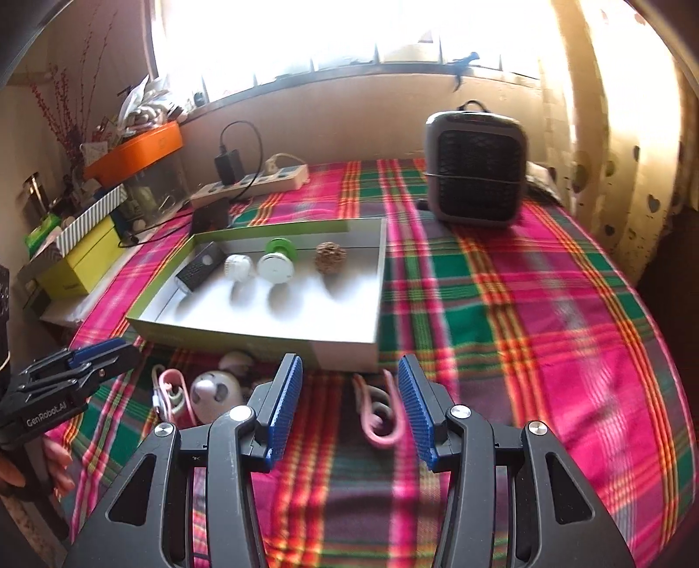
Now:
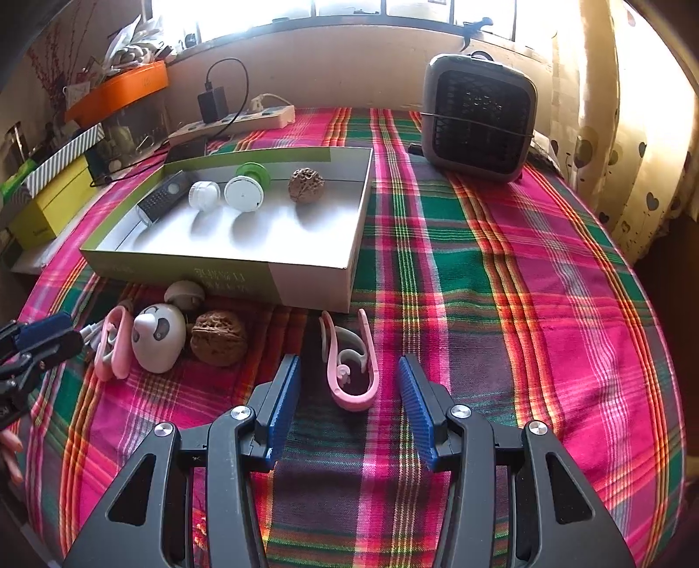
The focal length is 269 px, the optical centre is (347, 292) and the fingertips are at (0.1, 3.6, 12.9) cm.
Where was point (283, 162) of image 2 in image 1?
[306, 234]
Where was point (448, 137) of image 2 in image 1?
[451, 194]
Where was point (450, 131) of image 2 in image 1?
[452, 189]
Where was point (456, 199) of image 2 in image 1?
[462, 254]
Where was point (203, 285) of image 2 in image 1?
[252, 356]
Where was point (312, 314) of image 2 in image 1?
[346, 376]
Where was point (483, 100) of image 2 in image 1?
[479, 155]
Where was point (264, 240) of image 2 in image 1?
[299, 311]
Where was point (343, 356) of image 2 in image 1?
[373, 408]
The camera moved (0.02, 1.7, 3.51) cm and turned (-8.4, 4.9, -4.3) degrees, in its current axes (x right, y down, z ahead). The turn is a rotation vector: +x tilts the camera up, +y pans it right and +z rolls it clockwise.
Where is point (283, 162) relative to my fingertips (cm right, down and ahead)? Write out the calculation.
Same point in image 1: (306, 234)
Lens distortion: too large to triangulate
Estimated depth: about 22.7 cm
Right of the camera: about -6.1 cm
Down from the camera: about -12.3 cm
From the fingertips = (right, down, depth) - fingertips = (-6.1, -12.3, 22.7) - (0.1, 3.6, 12.9) = (-6.2, -15.9, 9.8) cm
Between the fingers? no
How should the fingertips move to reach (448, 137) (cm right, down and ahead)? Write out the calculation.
Same point in image 1: (451, 194)
Lens distortion: too large to triangulate
Estimated depth: about 22.2 cm
Right of the camera: about 10.0 cm
Down from the camera: about -15.5 cm
From the fingertips = (right, down, depth) - fingertips = (10.0, -15.5, 22.2) - (0.1, 3.6, 12.9) = (9.9, -19.1, 9.3) cm
Between the fingers? no
